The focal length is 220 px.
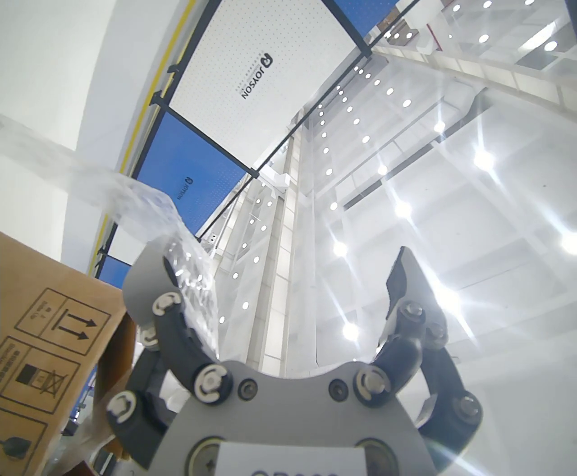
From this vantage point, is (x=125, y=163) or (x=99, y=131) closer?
(x=99, y=131)

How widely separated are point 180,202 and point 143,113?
1.115 metres

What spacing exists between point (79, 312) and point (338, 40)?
222.5cm

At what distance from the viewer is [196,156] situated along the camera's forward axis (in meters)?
2.325

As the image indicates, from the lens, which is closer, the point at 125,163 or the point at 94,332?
the point at 94,332

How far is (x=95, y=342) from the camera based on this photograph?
149 mm

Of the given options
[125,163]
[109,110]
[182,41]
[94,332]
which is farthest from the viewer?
[125,163]

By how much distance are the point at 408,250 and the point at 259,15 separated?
2.213 metres

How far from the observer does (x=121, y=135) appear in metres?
1.803

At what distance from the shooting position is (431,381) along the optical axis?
71 millimetres

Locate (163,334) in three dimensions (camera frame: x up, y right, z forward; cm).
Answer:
(-3.3, -4.5, 7.2)

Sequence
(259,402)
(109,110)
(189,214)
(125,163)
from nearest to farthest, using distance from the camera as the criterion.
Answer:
(259,402), (109,110), (125,163), (189,214)

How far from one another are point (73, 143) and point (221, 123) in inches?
84.21

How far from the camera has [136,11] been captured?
1.010 meters

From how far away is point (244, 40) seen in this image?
1627 mm

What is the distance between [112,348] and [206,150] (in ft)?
8.146

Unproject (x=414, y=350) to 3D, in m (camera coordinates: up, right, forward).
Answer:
(-0.037, 0.039, 0.068)

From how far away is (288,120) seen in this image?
6.763ft

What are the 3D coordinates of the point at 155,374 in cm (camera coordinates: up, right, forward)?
(-4.9, -5.0, 7.4)

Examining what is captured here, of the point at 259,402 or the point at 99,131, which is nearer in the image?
the point at 259,402

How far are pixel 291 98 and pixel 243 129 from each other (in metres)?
0.552

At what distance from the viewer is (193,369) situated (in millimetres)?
65

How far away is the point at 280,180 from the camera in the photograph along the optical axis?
24.588 feet
